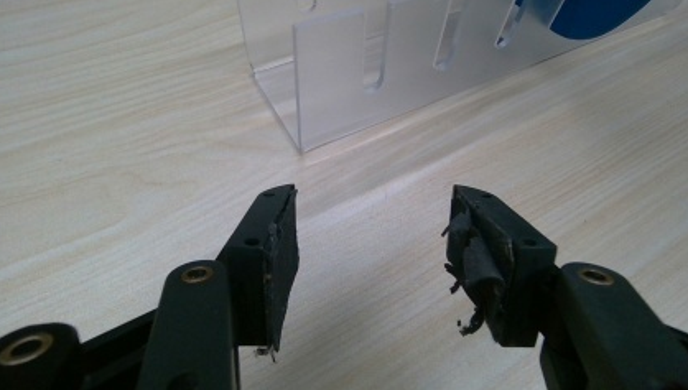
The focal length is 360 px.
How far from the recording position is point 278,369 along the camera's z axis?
0.418 feet

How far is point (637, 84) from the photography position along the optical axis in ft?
0.725

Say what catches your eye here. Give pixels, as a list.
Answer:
- clear acrylic rack (357, 73)

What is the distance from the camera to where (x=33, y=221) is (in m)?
0.151

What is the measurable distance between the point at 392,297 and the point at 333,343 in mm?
29

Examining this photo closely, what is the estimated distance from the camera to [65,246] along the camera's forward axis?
146 millimetres

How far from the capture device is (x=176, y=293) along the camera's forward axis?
0.064 meters

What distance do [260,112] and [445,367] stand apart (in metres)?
0.148

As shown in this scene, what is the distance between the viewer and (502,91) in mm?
211

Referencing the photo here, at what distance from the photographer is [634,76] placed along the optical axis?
0.225 meters

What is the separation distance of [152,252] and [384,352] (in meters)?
0.101

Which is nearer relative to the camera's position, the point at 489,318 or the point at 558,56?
the point at 489,318

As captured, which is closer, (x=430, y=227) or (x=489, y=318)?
(x=489, y=318)

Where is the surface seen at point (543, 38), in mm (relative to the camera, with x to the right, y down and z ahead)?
(115, -90, 205)

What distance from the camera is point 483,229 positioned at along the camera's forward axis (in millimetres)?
86

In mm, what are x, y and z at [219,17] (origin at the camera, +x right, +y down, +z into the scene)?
(-81, -116, 232)

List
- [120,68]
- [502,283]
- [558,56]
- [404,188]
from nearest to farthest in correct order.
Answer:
[502,283]
[404,188]
[120,68]
[558,56]

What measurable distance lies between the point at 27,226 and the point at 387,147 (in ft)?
0.538
